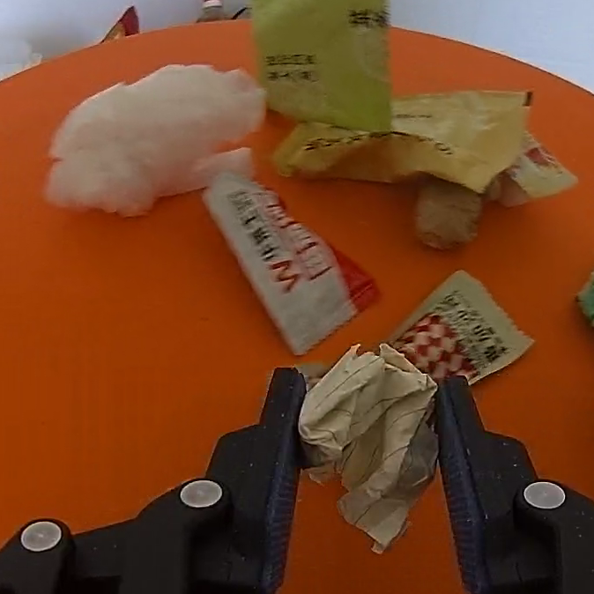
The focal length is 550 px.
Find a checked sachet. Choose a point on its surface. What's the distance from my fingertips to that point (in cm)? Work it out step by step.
Where the fingertips would meet: pixel (358, 369), depth ≈ 13.1 cm
Checked sachet: pixel (457, 335), depth ≈ 19.0 cm
Forward = object depth − fingertip depth = 19.0 − 13.1 = 5.9 cm
Right of the fingertips ≈ 3.5 cm
Down from the fingertips ≈ 0.4 cm
Distance = √(forward² + right² + down²) = √(5.9² + 3.5² + 0.4²) = 6.9 cm
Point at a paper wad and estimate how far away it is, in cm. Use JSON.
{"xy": [365, 428], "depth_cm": 11.0}
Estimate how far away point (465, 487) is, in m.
0.08
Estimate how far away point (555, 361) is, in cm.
19.3
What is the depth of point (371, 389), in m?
0.11
